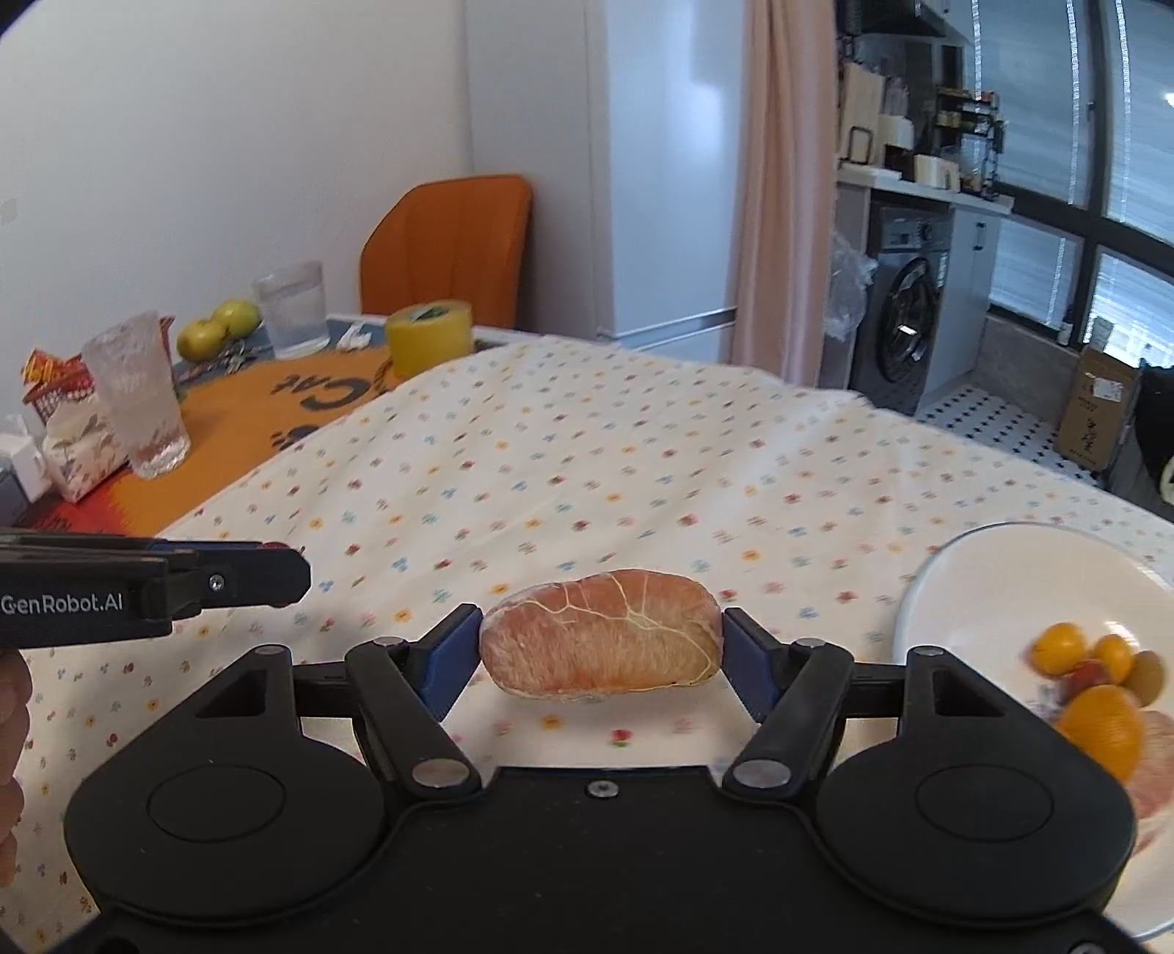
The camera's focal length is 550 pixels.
Which of the peeled pomelo segment or the yellow tape roll could the wrist camera touch with a shorter straight move? Answer in JSON.
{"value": "the peeled pomelo segment"}
To make 'the yellow tape roll is ___ the camera than the peeled pomelo segment' true, which would you put in the blank, closer to or farther from? Answer in JSON.
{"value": "farther from"}
Which image direction, right or left, takes a centred tool away from the white plate at pixel (x=1013, y=580)? Answer in JSON.
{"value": "left"}
